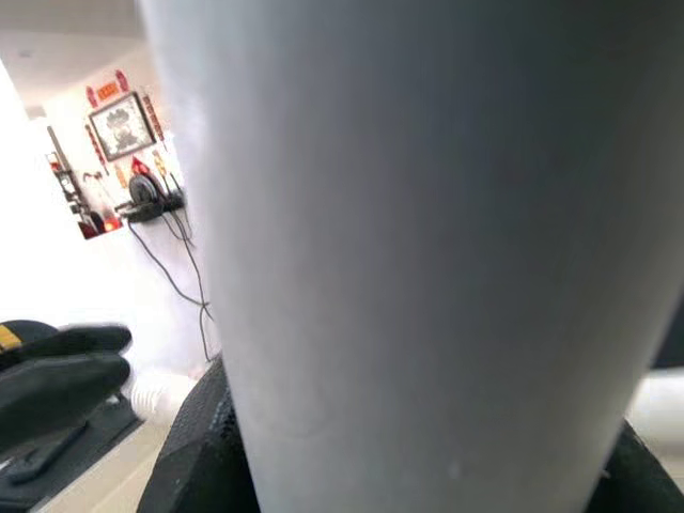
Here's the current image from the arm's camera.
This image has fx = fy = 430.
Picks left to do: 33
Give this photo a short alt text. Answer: Smooth grey object filling a robot camera's view
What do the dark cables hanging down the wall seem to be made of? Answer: Plastic-coated wire
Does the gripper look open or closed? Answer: It looks open, with dark parts showing on both sides of the view.
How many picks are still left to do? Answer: 33 picks
What's the depth to the spot at pixel <330, 248>? Answer: 4.6 cm
